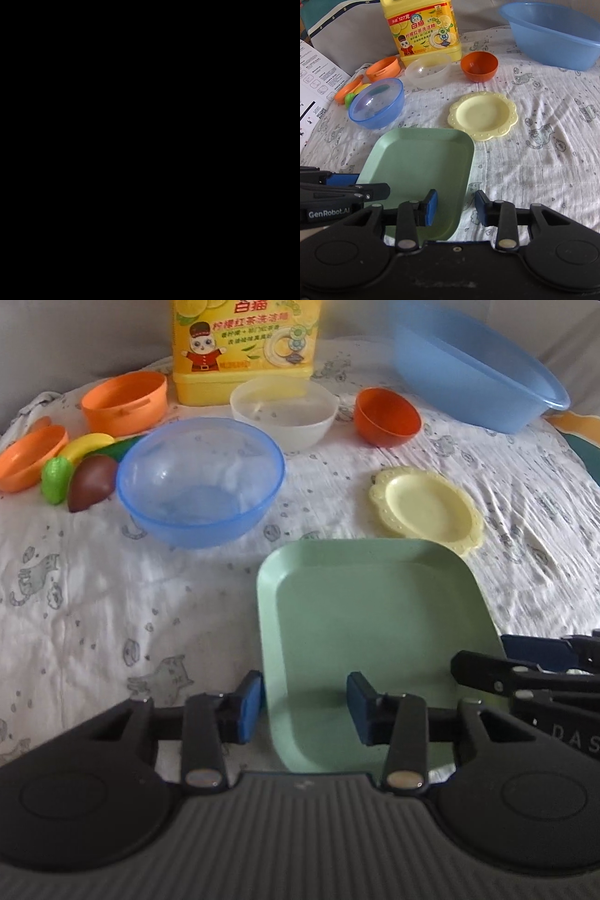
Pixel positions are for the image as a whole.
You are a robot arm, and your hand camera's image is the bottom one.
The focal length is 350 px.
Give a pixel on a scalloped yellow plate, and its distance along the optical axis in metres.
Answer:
[429, 507], 0.257 metres

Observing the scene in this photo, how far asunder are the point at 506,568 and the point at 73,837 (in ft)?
0.948

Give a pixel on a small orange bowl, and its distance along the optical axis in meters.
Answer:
(387,415), 0.291 meters

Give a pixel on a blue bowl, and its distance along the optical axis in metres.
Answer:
(201, 480), 0.242 metres

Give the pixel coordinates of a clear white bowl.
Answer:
(284, 411)

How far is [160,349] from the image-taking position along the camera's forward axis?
345mm

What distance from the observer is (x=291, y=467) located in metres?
0.261

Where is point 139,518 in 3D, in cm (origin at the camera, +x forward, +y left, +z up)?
(16.8, 8.7, 4.4)

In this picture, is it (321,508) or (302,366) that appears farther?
(302,366)

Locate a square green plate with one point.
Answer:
(369,619)

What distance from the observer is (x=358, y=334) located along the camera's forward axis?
0.383 meters

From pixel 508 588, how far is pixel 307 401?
25.4 centimetres

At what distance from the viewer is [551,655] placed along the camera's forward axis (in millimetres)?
154

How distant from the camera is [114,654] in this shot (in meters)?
0.170

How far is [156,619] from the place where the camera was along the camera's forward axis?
0.184 meters

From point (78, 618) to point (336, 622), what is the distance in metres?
0.156

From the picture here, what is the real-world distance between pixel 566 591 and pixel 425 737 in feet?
0.829

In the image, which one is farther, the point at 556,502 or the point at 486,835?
the point at 556,502

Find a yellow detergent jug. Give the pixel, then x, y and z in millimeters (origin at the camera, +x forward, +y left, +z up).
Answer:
(245, 347), at (259, 53, 241)

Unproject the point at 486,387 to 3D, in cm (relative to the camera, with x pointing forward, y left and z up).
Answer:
(27.8, -20.2, 23.0)

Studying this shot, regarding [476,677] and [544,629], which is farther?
[544,629]

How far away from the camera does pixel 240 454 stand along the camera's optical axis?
0.236 metres

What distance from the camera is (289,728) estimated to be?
0.500ft
